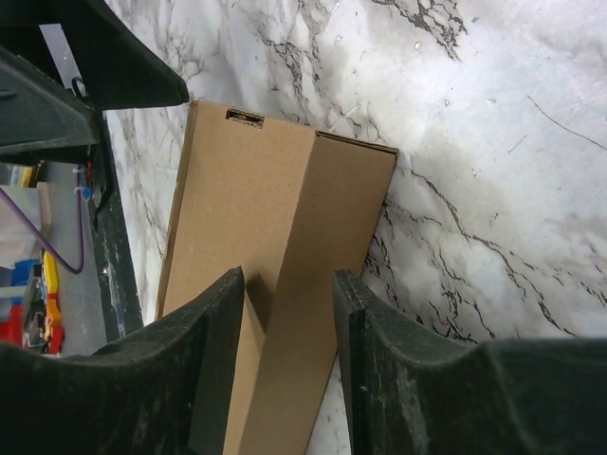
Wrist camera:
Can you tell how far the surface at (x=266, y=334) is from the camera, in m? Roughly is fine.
0.15 m

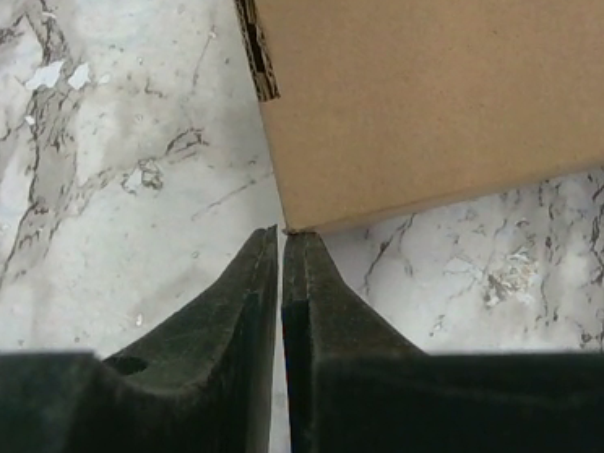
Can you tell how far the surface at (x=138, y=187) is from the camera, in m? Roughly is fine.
0.20 m

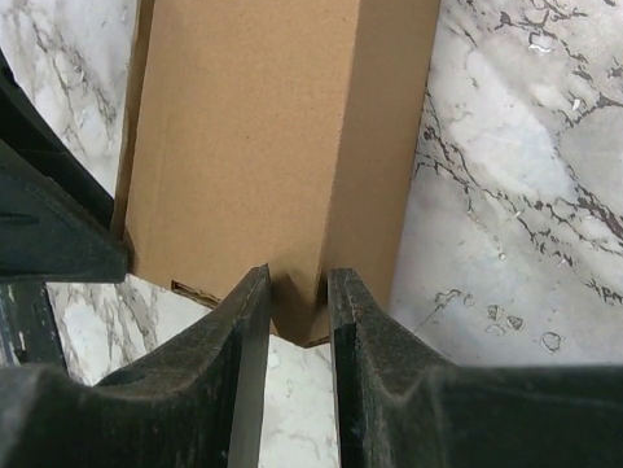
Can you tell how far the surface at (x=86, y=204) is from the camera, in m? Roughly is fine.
0.20 m

